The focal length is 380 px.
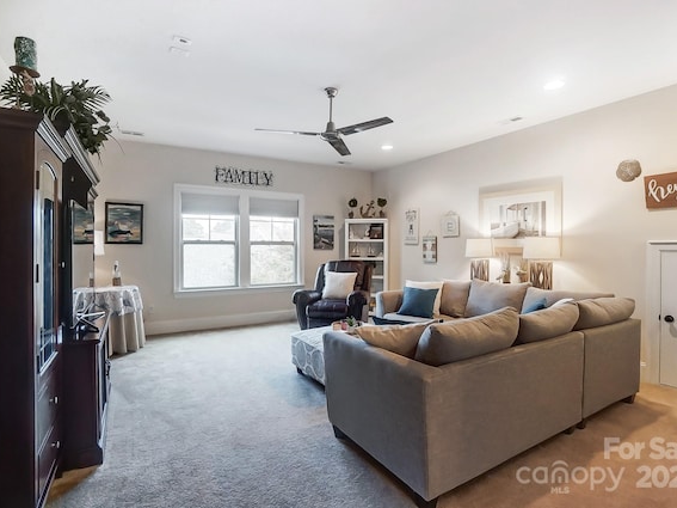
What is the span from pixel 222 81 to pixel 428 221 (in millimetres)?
3791

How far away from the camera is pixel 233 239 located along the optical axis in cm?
607

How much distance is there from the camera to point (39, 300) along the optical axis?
1761mm

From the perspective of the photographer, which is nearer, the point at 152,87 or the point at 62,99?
the point at 62,99

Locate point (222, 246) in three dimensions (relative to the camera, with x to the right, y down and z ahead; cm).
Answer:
(-184, -11, 601)

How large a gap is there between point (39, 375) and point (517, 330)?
2435 mm

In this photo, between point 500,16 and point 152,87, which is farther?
point 152,87

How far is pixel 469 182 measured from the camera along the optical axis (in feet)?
17.5

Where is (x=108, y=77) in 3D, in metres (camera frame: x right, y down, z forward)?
(-1.95, -1.50, 3.22)

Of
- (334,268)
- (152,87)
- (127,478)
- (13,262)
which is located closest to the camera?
(13,262)

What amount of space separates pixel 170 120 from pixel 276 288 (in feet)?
10.0

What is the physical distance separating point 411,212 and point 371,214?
0.86 metres

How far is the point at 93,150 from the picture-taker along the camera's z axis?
2641 mm

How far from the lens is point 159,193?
17.9 feet

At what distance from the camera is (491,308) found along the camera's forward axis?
13.6ft

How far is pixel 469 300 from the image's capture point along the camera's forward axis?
4.46 metres

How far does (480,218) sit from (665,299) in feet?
7.33

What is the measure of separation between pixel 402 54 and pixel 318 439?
9.22 ft

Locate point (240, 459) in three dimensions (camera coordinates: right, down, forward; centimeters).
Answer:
(-59, 123, 227)

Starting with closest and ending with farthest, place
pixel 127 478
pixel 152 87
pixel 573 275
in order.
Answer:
pixel 127 478
pixel 152 87
pixel 573 275

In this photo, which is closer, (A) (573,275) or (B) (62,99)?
(B) (62,99)

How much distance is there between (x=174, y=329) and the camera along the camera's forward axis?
5568 millimetres

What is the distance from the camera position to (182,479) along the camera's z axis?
2084 mm
